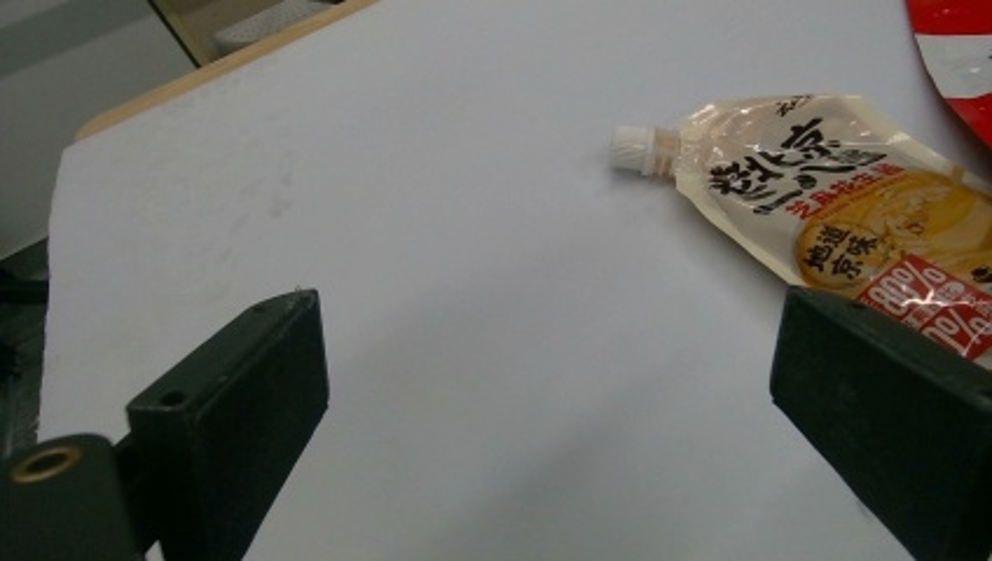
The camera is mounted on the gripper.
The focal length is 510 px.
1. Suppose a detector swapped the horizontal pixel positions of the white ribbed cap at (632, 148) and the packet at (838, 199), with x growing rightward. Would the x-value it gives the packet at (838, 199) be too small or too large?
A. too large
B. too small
B
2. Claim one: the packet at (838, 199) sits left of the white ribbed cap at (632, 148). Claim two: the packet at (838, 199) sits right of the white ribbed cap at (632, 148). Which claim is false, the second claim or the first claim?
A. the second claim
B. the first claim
B
